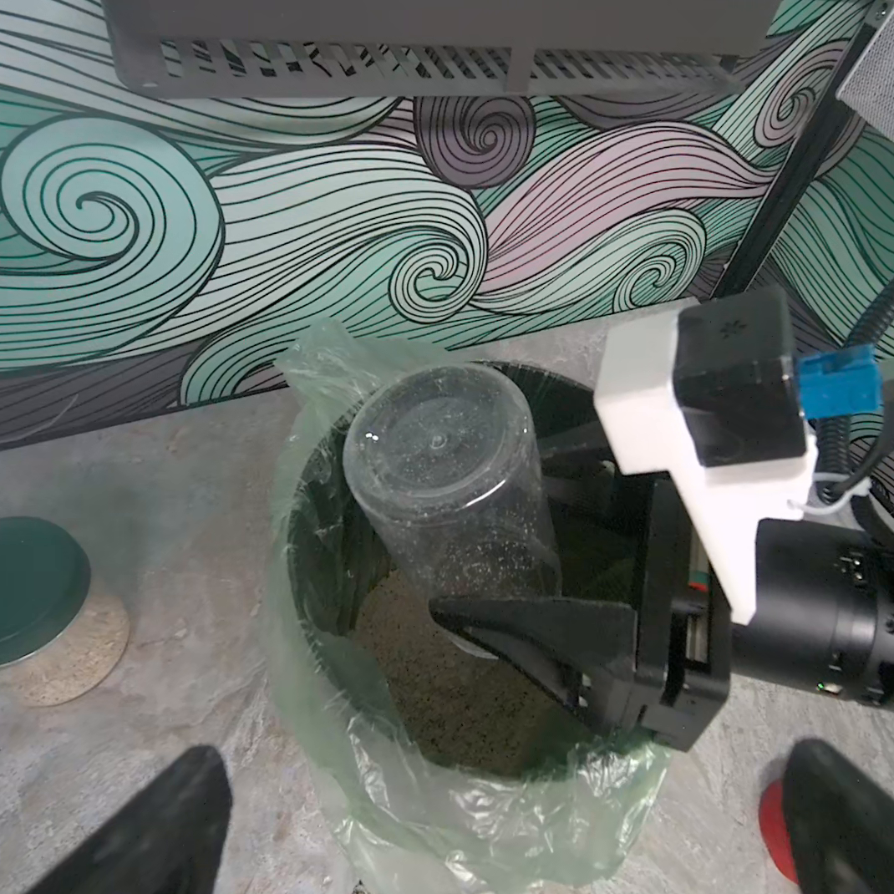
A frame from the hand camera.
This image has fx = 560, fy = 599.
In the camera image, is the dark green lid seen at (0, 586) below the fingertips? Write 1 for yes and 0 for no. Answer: 0
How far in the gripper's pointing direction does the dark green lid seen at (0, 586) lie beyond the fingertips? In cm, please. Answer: 19.5
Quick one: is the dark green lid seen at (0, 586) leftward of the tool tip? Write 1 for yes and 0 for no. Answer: 1
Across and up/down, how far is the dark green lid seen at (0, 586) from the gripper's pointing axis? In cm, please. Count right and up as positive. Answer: (-29.5, -13.0)
